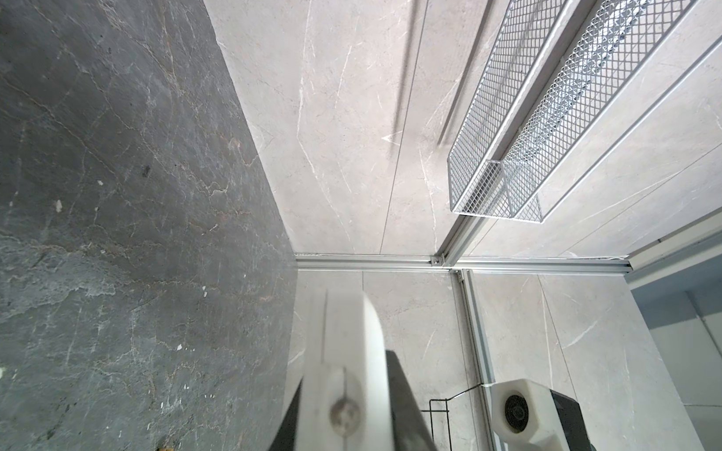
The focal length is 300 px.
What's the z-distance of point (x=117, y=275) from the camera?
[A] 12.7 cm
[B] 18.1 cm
[B]
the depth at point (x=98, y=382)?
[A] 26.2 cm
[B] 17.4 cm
[B]
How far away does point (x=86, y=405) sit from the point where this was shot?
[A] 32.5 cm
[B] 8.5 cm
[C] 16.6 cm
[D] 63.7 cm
[C]
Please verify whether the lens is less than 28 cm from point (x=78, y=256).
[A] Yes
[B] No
[A]
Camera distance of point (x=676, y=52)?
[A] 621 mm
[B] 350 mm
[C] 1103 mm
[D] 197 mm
[B]
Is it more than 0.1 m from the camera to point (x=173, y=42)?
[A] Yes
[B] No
[A]
